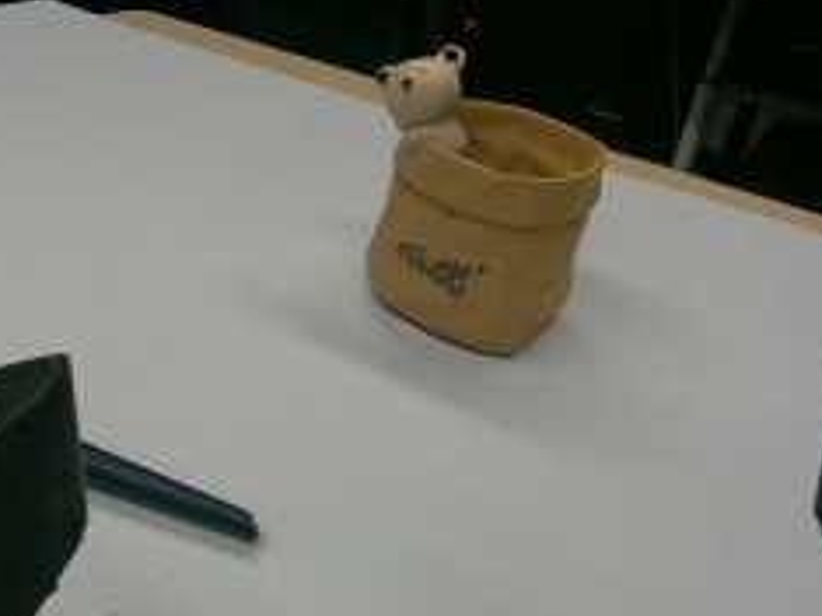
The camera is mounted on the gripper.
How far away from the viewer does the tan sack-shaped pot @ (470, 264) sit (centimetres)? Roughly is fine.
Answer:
28 centimetres
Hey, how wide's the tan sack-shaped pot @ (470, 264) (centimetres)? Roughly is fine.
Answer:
7 centimetres
